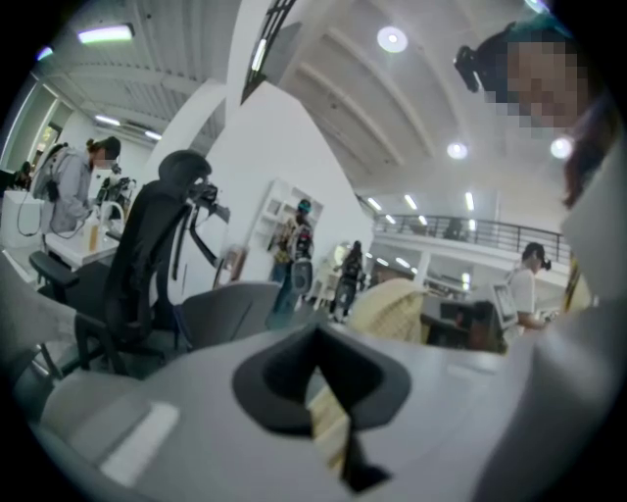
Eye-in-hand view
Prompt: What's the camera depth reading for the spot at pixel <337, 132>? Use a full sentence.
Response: The range from the camera to the spot at pixel <337, 132> is 4.88 metres.

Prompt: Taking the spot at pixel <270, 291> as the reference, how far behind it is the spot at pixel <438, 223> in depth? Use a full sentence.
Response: The offset in depth of the spot at pixel <438, 223> relative to the spot at pixel <270, 291> is 3.45 metres.

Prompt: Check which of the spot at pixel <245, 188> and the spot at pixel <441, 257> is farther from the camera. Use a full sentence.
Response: Looking at the spot at pixel <245, 188> and the spot at pixel <441, 257>, the one further back is the spot at pixel <441, 257>.

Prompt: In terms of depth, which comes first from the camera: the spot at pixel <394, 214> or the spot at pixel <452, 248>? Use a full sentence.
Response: Checking the spot at pixel <394, 214> against the spot at pixel <452, 248>, the one with less depth is the spot at pixel <452, 248>.

